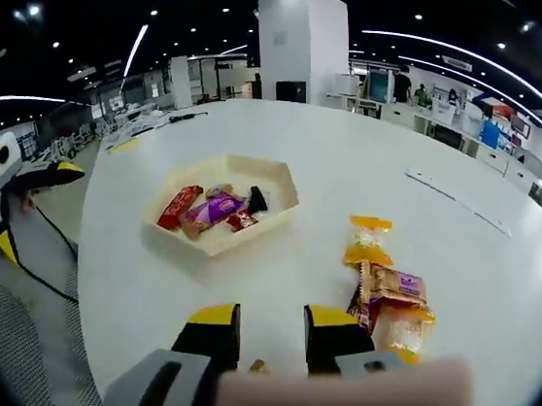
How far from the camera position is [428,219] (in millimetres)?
240

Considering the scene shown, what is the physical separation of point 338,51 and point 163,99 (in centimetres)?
530.1

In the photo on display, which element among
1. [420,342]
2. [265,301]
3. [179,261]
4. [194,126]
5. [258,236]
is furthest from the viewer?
[194,126]

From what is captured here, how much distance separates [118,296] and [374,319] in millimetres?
241

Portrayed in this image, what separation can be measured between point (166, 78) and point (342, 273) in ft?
23.398

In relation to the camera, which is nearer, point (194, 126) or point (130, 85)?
point (194, 126)

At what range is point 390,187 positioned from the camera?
31.3cm

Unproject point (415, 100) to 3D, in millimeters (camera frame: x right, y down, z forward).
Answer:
(3959, -2922, 4109)

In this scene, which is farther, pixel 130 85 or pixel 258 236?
pixel 130 85

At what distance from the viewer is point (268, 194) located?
283mm

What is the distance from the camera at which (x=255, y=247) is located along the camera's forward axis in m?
0.214

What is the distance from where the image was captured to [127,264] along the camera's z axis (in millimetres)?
190

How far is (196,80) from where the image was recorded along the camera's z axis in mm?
5542

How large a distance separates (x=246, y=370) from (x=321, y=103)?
10.174 feet

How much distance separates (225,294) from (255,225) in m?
0.071

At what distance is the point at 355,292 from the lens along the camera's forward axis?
0.493 feet

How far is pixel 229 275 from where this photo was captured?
7.26 inches

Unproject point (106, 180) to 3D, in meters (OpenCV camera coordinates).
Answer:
(-0.420, -0.066, 0.397)

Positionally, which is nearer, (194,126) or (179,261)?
(179,261)

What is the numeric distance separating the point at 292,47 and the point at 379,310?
317.6 centimetres

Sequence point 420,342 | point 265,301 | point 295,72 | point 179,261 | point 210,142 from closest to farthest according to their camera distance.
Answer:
point 420,342 → point 265,301 → point 179,261 → point 210,142 → point 295,72

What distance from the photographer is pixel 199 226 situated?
21.8cm

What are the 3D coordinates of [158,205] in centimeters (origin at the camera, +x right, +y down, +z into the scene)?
(-15.3, 0.2, 25.1)
